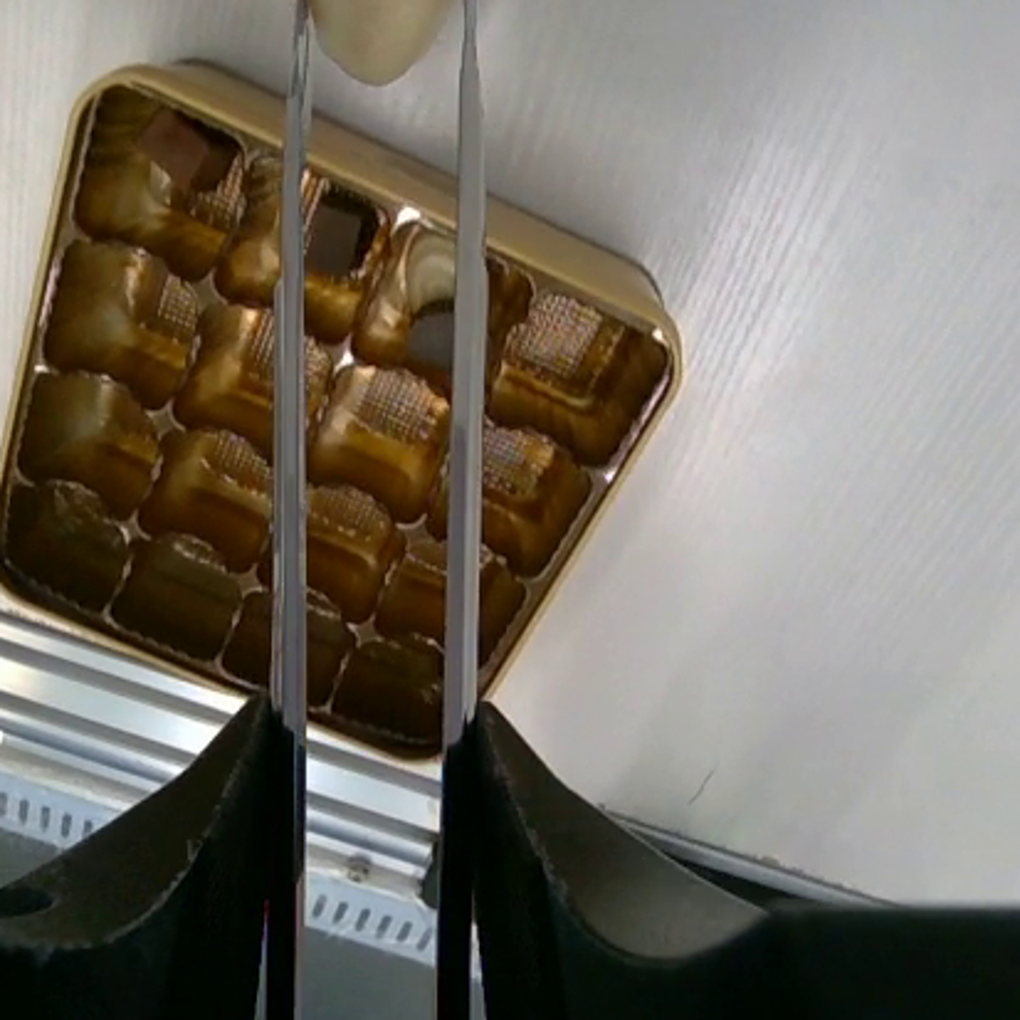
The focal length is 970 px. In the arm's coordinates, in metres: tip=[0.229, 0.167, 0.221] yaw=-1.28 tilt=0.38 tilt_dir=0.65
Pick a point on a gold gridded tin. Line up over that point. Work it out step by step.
Gold gridded tin: pixel (635, 371)
Spot straight below the gripper: (470, 345)
Error right in the image ~ 0.051 m
Error up in the image ~ 0.006 m, after correcting for the viewing angle (in raw pixels, the point is below the landing spot)
Image right, in the arm's axes = (cos(yaw), sin(yaw)) = (cos(-1.28), sin(-1.28)) = (0.287, -0.958)
Image up, in the arm's axes = (-sin(yaw), cos(yaw)) = (0.958, 0.287)
Move = error right * image right + error up * image up = 0.051 * (0.287, -0.958) + 0.006 * (0.958, 0.287) = (0.020, -0.047) m
New position = tip + move = (0.229, 0.167) + (0.020, -0.047) = (0.249, 0.120) m
Distance to move = sqrt(0.020**2 + (-0.047)**2) = 0.051 m
Already lined up (within 0.02 m)? 0.051 >= 0.02, so no
